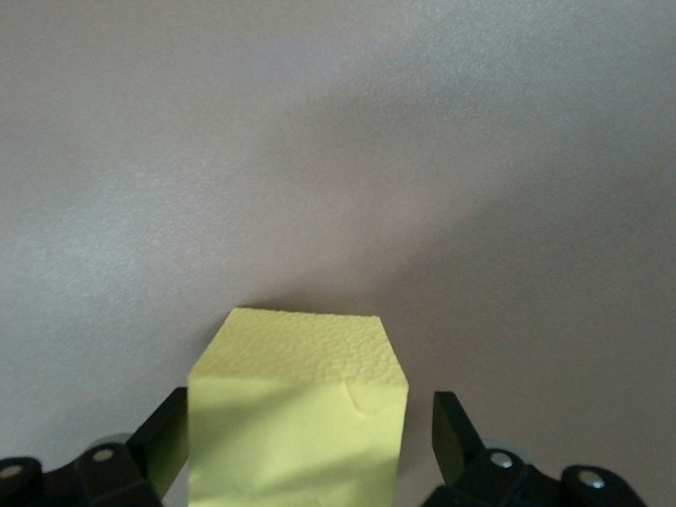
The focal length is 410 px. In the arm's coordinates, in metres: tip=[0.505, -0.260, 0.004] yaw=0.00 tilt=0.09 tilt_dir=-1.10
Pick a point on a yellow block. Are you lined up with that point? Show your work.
Yellow block: pixel (297, 395)
Spot straight below the gripper: (315, 412)
Gap right in the image ≈ -0.002 m
Gap up in the image ≈ 0.033 m
Image right, in the arm's axes = (cos(yaw), sin(yaw)) = (cos(0.00), sin(0.00)) = (1.000, 0.000)
Image up, in the arm's axes = (-sin(yaw), cos(yaw)) = (0.000, 1.000)
Move = gap right * image right + gap up * image up = -0.002 * (1.000, 0.000) + 0.033 * (0.000, 1.000) = (-0.002, 0.033) m
New position = tip + move = (0.505, -0.260) + (-0.002, 0.033) = (0.503, -0.227) m
Length of the move = sqrt((-0.002)^2 + 0.033^2) = 0.033 m
Lined up (within 0.02 m)? 0.033 >= 0.02, so no
